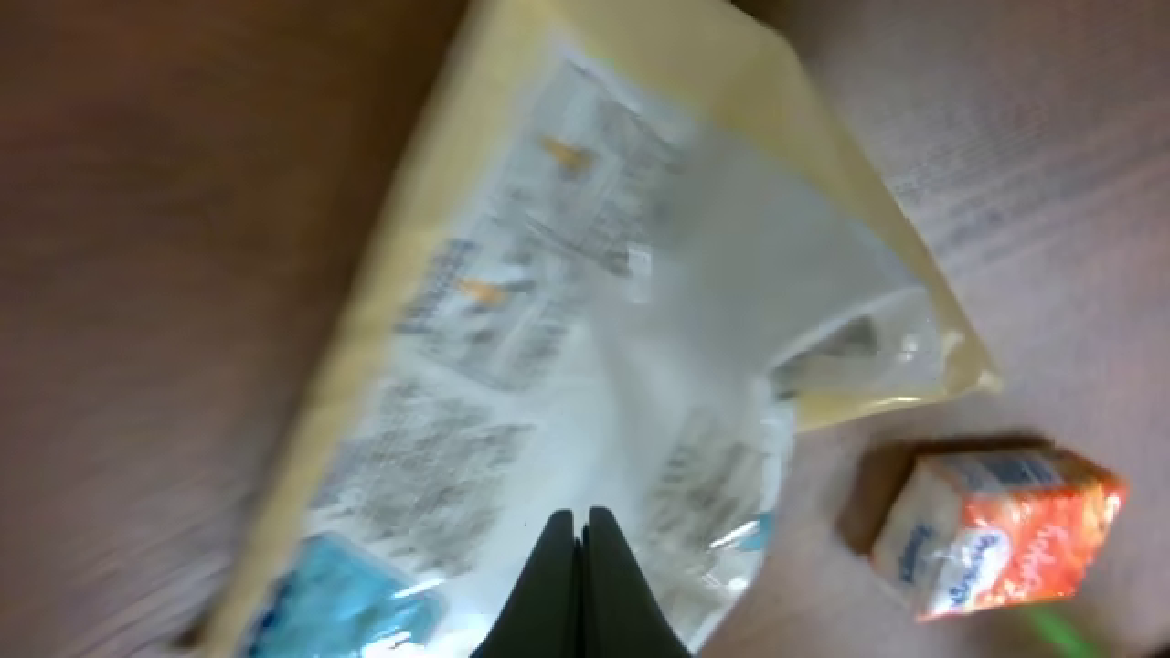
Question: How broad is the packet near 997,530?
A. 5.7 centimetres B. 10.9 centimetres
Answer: A. 5.7 centimetres

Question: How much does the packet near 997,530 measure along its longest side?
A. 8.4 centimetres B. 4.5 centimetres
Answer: A. 8.4 centimetres

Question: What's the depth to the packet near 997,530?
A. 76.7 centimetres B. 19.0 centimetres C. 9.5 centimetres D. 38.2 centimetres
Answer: B. 19.0 centimetres

